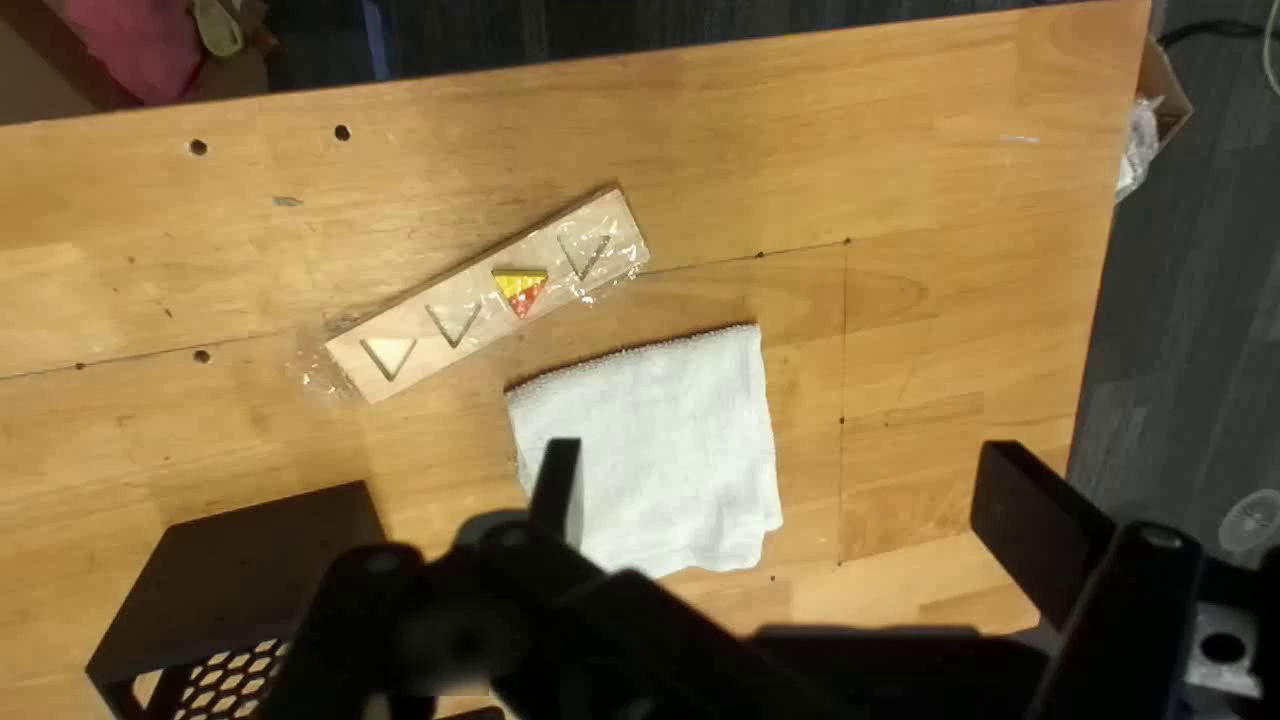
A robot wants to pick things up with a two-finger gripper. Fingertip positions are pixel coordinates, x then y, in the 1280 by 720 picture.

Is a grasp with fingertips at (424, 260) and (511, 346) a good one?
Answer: Yes

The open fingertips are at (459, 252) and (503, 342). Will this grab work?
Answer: Yes

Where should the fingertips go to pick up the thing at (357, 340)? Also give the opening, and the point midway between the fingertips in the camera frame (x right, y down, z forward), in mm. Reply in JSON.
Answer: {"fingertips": [[459, 247], [516, 340]], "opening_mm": 75, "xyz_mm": [-103, -46, 491]}

